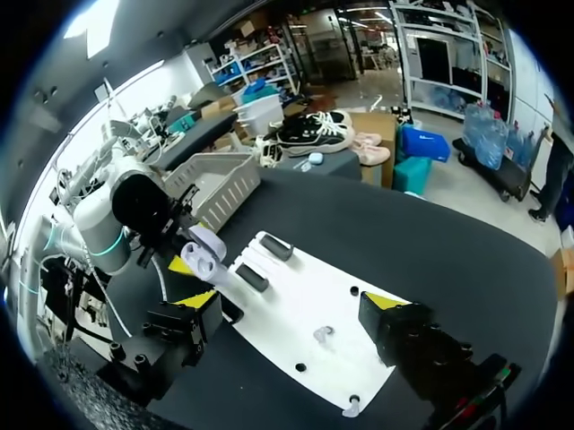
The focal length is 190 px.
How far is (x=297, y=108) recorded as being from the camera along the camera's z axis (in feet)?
7.00

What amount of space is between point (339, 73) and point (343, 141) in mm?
4814

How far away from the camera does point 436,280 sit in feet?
0.66

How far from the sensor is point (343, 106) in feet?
8.35

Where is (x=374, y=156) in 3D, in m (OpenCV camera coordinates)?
(0.353, -0.291, 0.709)

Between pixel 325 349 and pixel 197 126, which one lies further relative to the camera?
pixel 197 126

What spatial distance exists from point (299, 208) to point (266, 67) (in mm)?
3812

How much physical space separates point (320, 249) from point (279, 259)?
0.221 ft

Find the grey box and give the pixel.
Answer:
(220, 179)

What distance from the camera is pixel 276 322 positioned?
23.5 centimetres

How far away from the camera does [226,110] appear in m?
1.84

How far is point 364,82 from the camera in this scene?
331.2 cm

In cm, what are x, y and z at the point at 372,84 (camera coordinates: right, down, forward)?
(185.1, -318.8, 311.8)

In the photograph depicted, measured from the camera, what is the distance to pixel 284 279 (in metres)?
0.27

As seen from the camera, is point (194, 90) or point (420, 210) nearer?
point (420, 210)

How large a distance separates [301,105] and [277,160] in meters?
1.93

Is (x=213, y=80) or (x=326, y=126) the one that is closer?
(x=326, y=126)

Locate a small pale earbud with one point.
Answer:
(325,334)

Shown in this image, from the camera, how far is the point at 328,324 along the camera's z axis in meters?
0.21
